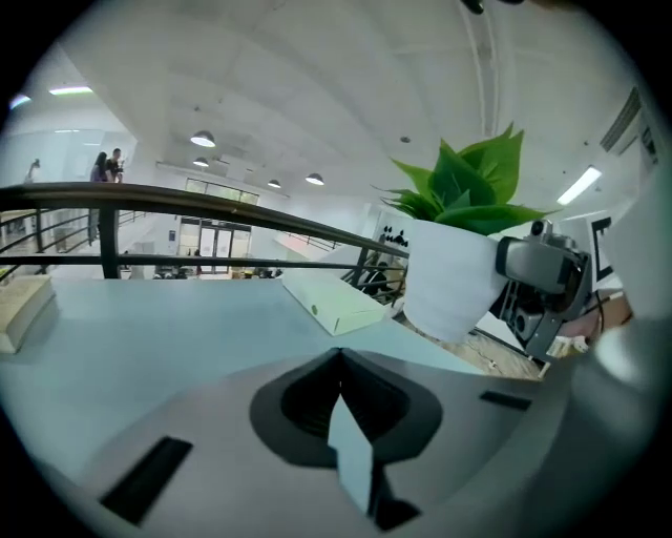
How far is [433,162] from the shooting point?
292.7cm

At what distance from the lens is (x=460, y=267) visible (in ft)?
0.338

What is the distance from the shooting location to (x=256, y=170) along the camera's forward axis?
16.361ft

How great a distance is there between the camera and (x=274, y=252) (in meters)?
6.989

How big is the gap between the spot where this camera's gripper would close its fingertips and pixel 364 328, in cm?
33.8

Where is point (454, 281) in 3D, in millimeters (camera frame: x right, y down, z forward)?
(95, 9, 109)

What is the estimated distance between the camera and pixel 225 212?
1.485 feet

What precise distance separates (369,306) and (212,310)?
39.5 centimetres

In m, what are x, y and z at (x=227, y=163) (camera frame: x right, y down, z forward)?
(-3.627, -3.560, 4.081)

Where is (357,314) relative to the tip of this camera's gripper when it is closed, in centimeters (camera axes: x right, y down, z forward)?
(4.7, 6.1, 27.7)

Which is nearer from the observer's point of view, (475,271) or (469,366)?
(475,271)

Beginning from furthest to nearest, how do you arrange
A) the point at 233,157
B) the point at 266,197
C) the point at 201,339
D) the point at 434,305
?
the point at 266,197 > the point at 233,157 > the point at 201,339 > the point at 434,305

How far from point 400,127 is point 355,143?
1290mm

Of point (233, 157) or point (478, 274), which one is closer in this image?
point (478, 274)

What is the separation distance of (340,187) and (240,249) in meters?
5.035

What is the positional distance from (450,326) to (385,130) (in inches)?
157.84

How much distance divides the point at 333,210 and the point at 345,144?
217.2cm

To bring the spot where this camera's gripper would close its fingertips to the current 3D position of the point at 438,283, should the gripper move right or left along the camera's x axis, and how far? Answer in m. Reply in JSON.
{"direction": "right", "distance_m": 0.079}

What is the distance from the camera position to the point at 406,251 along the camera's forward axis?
5.014 metres

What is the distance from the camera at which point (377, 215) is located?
5.171m

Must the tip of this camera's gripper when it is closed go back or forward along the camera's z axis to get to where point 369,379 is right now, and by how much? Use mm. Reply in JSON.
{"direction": "back", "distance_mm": 35}

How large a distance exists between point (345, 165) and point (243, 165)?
3.553m

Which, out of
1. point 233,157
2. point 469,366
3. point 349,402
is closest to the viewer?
point 349,402

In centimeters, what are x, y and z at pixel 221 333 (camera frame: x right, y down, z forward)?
(-21.0, 11.8, 24.1)

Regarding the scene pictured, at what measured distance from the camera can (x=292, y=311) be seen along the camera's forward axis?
0.397 metres

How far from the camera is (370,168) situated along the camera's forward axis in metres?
3.988

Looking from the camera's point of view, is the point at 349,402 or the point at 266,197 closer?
the point at 349,402
